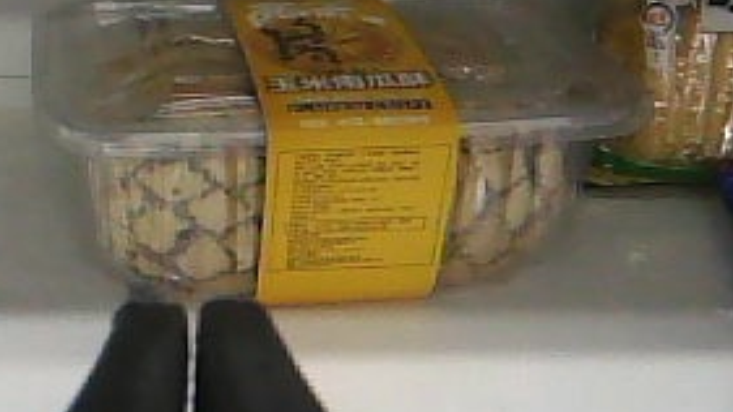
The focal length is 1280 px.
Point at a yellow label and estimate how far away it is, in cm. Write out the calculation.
Location: (361, 113)
Endpoints: (268, 153), (459, 132)
Size in pixels = √((459 - 268)² + (153 - 132)²) = 192 px
Actual size ≈ 7.2 cm
Distance from the camera = focal length × actual size / size in pixels = 1280 × 7.2 / 192 = 48.0 cm
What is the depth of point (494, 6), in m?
0.601
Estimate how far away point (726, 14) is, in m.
0.606
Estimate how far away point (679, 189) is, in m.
0.622
